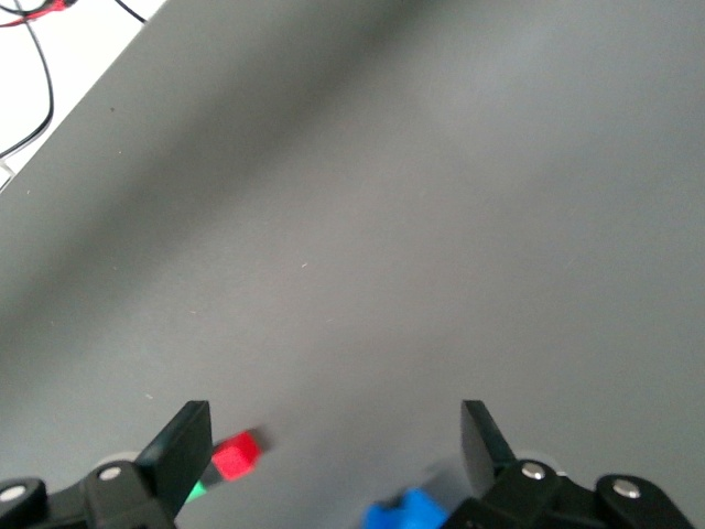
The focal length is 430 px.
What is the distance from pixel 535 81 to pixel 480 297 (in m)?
0.24

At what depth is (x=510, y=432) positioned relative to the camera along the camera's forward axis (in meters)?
0.50

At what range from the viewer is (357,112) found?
0.46 m

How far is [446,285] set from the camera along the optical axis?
18.98 inches

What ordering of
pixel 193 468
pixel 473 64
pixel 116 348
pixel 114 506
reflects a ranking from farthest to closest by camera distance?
1. pixel 116 348
2. pixel 473 64
3. pixel 193 468
4. pixel 114 506

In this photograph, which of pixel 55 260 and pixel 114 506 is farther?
pixel 55 260

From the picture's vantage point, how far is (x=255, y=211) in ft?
1.60

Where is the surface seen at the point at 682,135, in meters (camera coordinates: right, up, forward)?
(0.341, 0.137, 0.440)

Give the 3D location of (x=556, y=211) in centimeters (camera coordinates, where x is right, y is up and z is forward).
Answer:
(21.9, 6.0, 46.1)

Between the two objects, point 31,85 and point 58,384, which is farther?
point 58,384

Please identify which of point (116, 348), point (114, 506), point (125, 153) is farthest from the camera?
point (116, 348)

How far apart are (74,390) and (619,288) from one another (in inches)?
26.40

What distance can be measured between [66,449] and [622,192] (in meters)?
0.75

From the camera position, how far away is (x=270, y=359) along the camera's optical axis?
513mm

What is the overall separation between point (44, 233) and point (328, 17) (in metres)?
0.42

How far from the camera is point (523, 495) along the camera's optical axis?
0.10m

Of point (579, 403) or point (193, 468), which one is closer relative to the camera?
point (193, 468)

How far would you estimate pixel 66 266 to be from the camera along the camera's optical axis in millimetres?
515

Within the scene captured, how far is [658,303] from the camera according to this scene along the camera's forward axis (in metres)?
0.47

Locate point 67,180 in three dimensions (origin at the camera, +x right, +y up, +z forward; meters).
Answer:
(-0.339, 0.101, 0.498)

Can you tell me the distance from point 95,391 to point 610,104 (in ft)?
2.27

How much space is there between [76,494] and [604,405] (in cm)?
53.3

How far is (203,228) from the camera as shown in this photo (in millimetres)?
495
